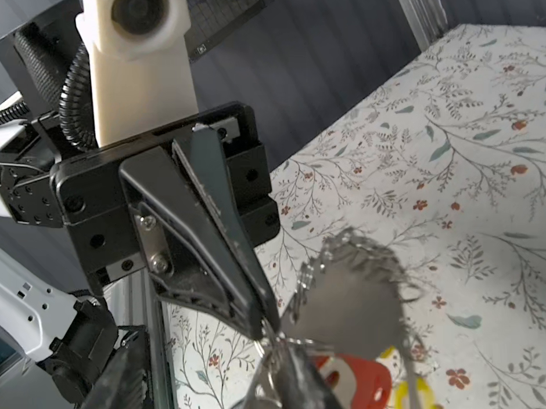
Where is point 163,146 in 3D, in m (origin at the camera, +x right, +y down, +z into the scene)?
(-0.048, -0.023, 0.162)

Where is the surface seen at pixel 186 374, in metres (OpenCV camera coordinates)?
(-0.117, 0.202, 0.526)

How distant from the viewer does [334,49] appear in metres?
0.79

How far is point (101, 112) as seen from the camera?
0.16 m

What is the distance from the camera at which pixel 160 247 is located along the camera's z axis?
16.8 centimetres

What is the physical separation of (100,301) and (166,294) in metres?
0.42

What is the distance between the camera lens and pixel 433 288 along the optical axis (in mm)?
437

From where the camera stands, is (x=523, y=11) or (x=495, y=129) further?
(x=523, y=11)

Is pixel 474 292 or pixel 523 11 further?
pixel 523 11

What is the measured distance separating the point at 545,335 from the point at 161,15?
37.6cm

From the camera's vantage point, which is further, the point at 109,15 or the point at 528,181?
the point at 528,181

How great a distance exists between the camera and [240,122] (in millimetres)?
196

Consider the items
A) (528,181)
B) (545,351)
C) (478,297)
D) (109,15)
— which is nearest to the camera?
(109,15)

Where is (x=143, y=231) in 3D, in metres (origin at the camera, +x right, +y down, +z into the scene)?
(-0.056, 0.011, 0.163)

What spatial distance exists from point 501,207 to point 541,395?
18.0 centimetres

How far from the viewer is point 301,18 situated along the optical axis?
0.74 meters

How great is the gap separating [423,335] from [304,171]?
34.6cm

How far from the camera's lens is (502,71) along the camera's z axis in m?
0.61

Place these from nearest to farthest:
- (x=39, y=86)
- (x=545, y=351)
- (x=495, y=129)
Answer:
(x=39, y=86) → (x=545, y=351) → (x=495, y=129)

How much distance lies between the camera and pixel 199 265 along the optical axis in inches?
6.67

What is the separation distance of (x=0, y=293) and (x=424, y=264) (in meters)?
0.46

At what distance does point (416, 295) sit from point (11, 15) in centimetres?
69.3

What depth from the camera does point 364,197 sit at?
1.905 ft
